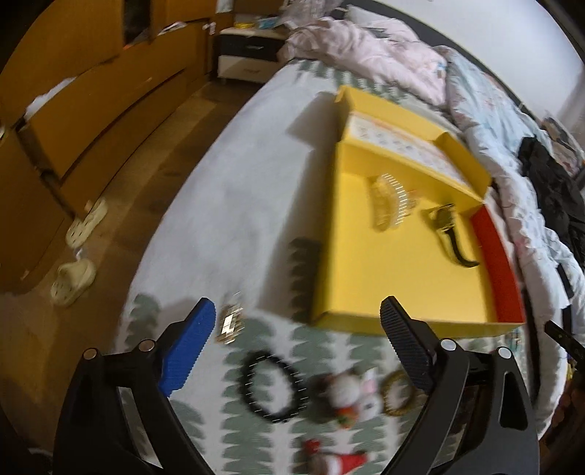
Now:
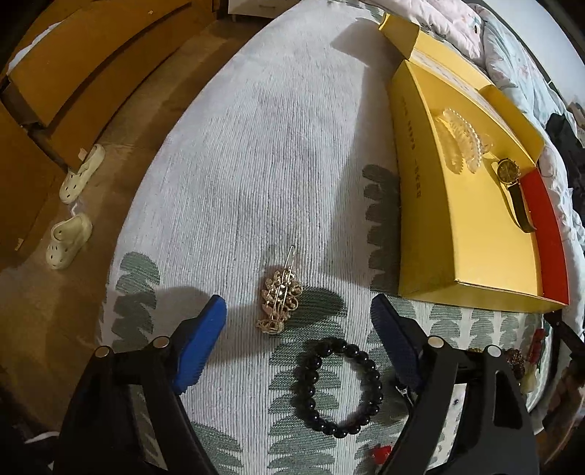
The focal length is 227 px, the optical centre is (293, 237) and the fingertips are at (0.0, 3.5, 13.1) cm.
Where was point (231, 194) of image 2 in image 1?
[205, 260]
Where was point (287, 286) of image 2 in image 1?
[236, 316]
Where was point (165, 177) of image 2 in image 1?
[164, 246]
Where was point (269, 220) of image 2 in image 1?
[226, 276]
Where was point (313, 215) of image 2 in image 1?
[254, 273]
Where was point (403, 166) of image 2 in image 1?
[323, 235]
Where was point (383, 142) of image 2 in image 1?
[311, 218]
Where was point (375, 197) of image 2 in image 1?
[300, 259]
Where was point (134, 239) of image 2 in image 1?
[143, 284]
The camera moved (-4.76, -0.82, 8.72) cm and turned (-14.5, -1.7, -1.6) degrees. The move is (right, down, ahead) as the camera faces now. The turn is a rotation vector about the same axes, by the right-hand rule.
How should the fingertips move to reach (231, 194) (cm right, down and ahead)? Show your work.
Same point in image 1: (205, 260)
Lens distortion: too large to triangulate
Estimated depth ≈ 14.8 cm
Right of the camera ≈ -4.3 cm
Down from the camera ≈ -2.9 cm
Offset = (right, down, depth) - fingertips = (-4.3, -2.9, 14.8) - (0.0, 3.5, 13.1) = (-4.3, -6.4, 1.7) cm
If I closed now, would that point be between the fingertips? no
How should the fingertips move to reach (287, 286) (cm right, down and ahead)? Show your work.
Same point in image 1: (236, 316)
Lens distortion: too large to triangulate
Estimated depth ≈ 13.2 cm
Right of the camera = (x - centre x) · depth / focal length = (287 - 293) · 13.2 / 227 = -0.3 cm
Down from the camera = (y - centre y) · depth / focal length = (286 - 237) · 13.2 / 227 = 2.8 cm
Offset = (right, down, depth) - fingertips = (-0.3, 2.8, 13.2) - (0.0, 3.5, 13.1) = (-0.3, -0.7, 0.1) cm
If I closed now, would that point be between the fingertips? yes
